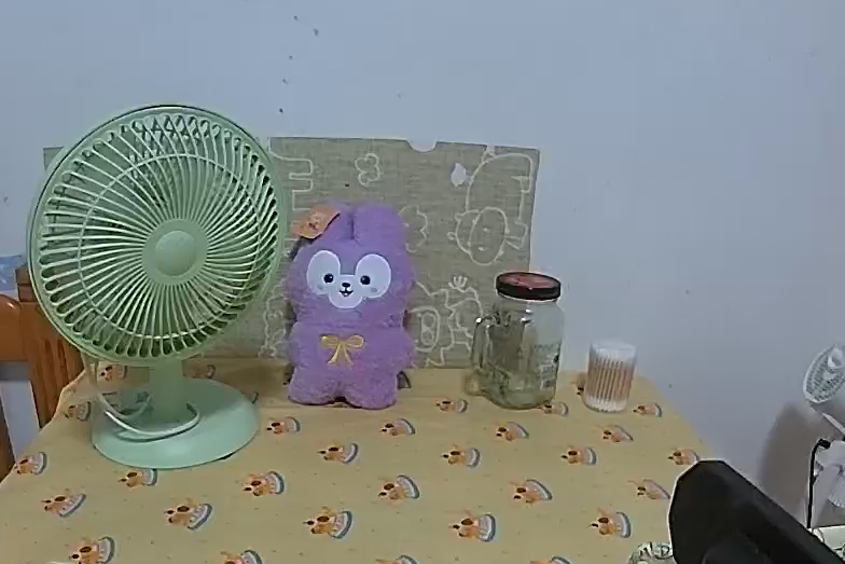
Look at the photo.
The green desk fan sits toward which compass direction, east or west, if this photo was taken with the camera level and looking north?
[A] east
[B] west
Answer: B
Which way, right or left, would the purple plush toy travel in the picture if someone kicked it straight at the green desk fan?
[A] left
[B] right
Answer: A
